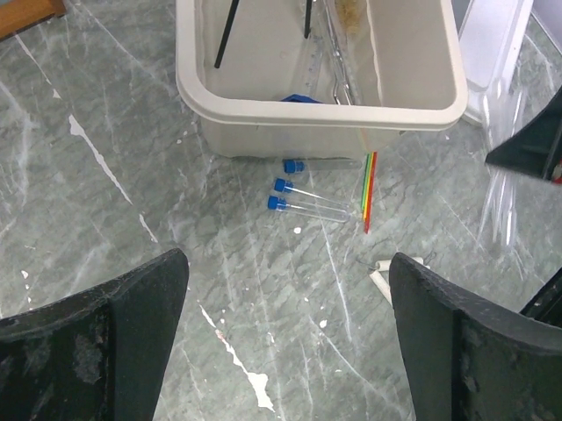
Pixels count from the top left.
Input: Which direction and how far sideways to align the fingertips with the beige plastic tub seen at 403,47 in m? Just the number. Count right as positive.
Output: 0.099
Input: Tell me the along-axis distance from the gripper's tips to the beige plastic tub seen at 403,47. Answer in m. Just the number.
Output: 0.268
